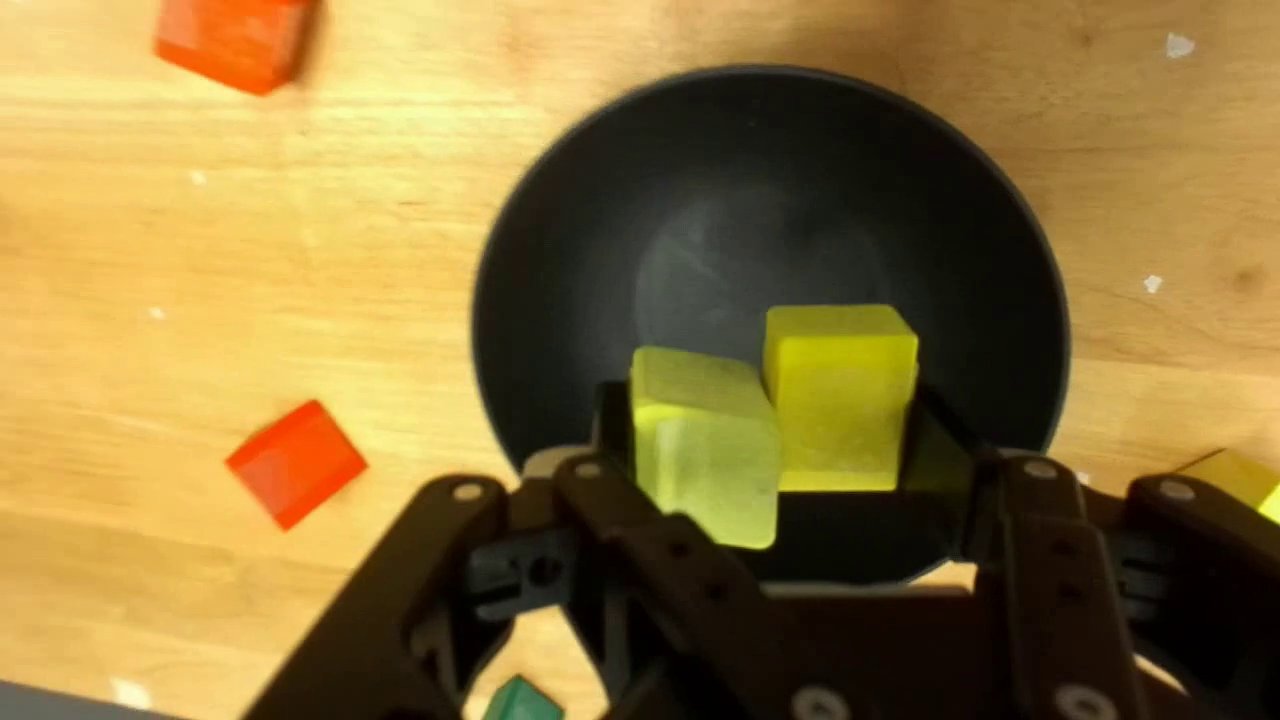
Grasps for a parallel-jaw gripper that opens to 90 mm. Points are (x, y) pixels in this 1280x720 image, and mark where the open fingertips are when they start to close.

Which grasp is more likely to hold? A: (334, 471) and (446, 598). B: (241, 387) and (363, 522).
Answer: B

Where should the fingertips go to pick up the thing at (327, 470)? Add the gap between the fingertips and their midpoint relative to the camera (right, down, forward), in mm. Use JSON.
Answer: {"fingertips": [[262, 411], [346, 500]], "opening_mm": 55, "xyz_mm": [-155, 42, 336]}

